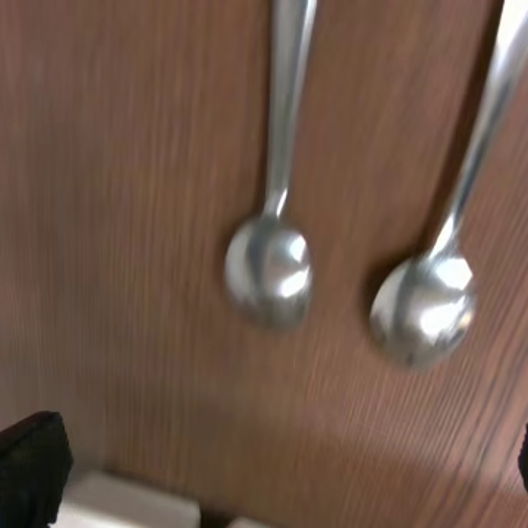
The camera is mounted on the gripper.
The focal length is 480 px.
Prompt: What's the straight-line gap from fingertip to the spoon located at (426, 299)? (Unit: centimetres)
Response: Approximately 13.5 cm

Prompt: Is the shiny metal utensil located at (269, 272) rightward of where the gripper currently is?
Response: Nope

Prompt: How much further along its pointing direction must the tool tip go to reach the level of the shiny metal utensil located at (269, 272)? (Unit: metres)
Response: Approximately 0.133 m

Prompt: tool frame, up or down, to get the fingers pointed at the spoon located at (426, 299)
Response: Down

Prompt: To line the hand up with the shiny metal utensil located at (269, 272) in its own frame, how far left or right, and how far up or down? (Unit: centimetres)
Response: Left 1.0 cm / down 2.7 cm

